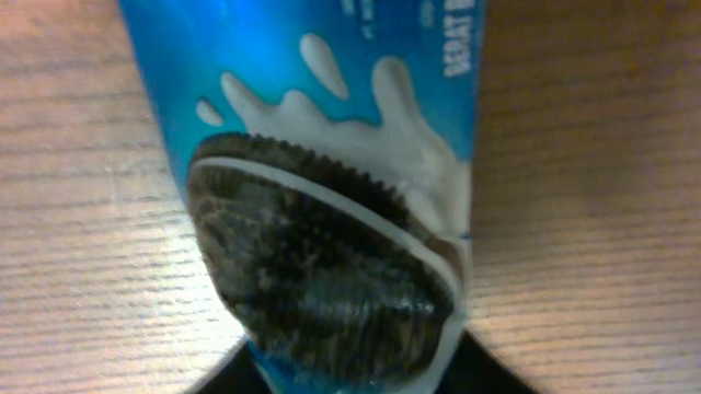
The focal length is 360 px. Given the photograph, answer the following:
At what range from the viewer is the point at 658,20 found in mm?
69

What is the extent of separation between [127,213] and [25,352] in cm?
5.6

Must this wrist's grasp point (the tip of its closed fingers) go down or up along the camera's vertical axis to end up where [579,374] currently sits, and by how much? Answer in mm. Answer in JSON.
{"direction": "down", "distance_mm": 21}

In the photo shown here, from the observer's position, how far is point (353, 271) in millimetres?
59

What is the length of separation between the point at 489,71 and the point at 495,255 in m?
0.045

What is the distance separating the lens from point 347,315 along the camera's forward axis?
6.0cm

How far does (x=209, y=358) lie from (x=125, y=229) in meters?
0.044

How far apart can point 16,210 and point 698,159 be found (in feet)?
0.510

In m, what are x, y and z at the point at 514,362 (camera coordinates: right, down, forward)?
(0.050, 0.050, 0.105)

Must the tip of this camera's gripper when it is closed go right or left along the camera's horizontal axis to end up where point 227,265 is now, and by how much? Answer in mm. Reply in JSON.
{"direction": "left", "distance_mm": 21}

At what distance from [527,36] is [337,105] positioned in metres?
0.043

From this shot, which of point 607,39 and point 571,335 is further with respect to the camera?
point 571,335

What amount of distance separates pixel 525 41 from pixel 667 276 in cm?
7.7

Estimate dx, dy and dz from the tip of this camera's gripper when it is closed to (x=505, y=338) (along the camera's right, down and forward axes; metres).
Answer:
(0.045, 0.006, 0.006)

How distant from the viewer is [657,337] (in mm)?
103

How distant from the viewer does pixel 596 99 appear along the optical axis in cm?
7.4

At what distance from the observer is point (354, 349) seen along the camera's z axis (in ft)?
0.201

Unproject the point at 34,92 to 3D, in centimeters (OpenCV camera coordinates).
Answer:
(-6.2, -2.0, 6.9)

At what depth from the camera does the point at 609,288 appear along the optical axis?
0.312 feet

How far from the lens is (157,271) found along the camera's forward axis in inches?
3.43

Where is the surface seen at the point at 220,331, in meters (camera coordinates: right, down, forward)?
(-0.034, 0.037, 0.096)

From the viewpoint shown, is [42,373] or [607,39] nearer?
[607,39]

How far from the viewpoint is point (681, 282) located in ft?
0.314

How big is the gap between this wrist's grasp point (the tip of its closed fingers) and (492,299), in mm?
40

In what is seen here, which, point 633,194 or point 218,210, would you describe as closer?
point 218,210
